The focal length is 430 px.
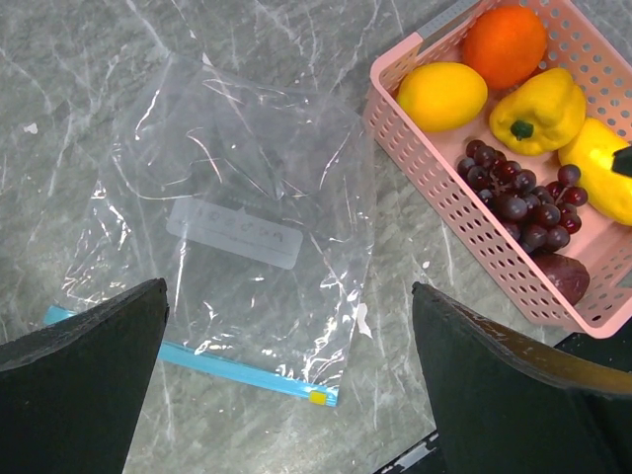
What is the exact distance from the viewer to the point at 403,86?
1.332ft

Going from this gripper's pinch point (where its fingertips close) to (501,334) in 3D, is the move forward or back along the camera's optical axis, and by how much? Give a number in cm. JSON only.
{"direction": "back", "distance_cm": 5.1}

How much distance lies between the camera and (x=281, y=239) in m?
0.406

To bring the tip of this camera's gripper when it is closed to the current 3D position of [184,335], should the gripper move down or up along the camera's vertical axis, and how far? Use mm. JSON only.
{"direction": "down", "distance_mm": 70}

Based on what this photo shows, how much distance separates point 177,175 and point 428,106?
0.800 feet

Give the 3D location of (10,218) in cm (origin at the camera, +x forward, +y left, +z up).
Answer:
(37.5, 27.6, 1.6)

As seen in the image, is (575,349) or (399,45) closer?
(399,45)

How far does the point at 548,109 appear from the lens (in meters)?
0.388

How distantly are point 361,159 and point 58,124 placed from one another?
0.295 meters

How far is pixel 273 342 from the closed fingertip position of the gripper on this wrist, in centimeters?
25.2

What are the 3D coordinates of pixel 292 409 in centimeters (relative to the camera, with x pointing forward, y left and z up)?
(37.9, 2.1, -15.4)

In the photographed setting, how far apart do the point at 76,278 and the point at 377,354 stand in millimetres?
282

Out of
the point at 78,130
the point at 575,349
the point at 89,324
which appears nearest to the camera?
the point at 89,324

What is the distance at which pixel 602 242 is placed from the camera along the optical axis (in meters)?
0.447

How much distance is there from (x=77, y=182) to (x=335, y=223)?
0.245 m

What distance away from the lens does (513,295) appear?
414mm

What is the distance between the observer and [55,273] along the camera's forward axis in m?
0.372

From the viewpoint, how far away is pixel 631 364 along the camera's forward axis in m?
0.428

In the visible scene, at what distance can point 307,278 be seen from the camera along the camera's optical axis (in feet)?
1.321

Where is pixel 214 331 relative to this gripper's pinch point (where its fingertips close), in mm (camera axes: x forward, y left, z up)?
(233, 81, -67)

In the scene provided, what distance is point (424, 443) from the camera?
1.278ft

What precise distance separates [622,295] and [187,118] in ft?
1.388

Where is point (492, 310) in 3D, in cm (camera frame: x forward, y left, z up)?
(42.2, -17.3, -7.3)

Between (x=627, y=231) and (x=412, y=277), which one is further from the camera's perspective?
(x=627, y=231)

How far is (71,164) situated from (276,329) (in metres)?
0.246

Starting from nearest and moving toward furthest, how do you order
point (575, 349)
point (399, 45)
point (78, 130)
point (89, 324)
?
1. point (89, 324)
2. point (399, 45)
3. point (78, 130)
4. point (575, 349)

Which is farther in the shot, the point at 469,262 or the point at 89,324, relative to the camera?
the point at 469,262
